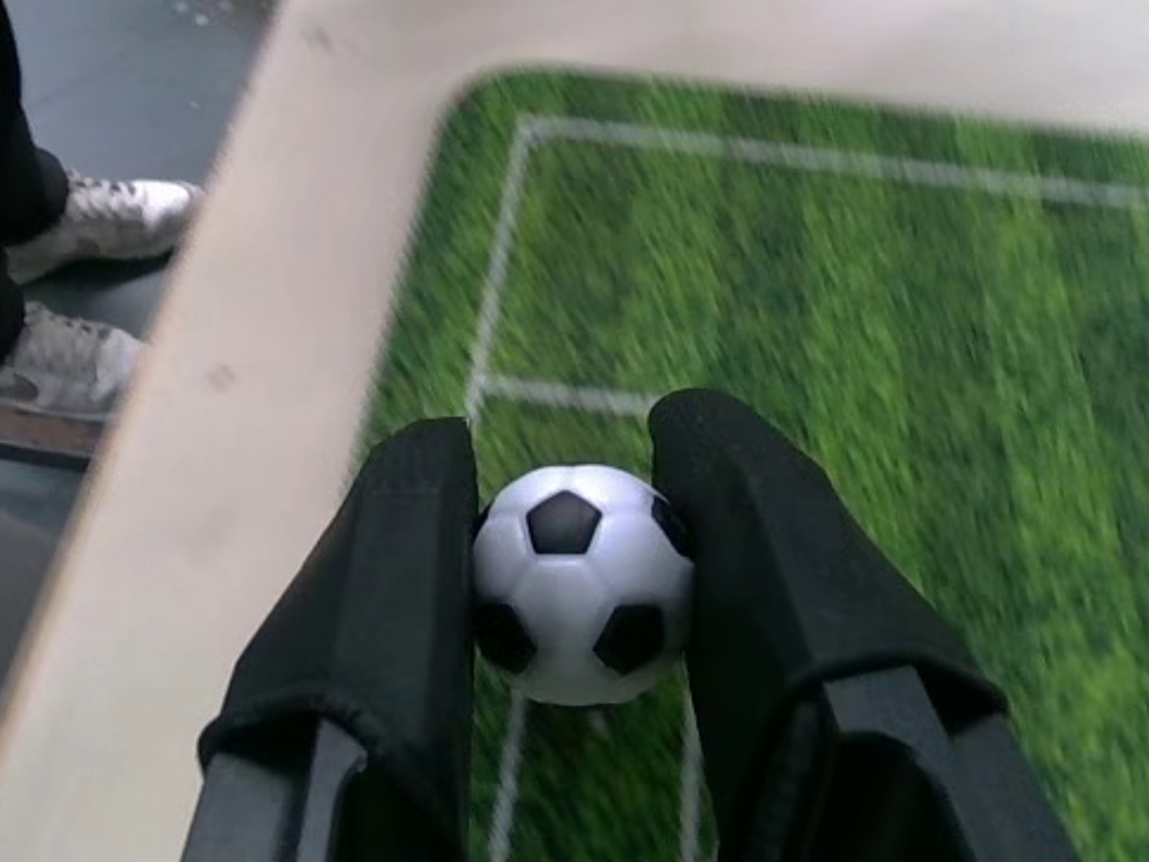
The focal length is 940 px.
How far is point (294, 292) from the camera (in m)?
0.135
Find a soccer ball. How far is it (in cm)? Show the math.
Pixel: (583, 583)
Opposite edges: (582, 465), (582, 706)
Size in the image = 706 - 465 = 241 px
Real size ≈ 2.1 cm
Depth = focal length · real size / size in the image = 940 · 2.1 / 241 = 8.2 cm
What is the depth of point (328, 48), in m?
0.161
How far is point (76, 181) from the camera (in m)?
0.808
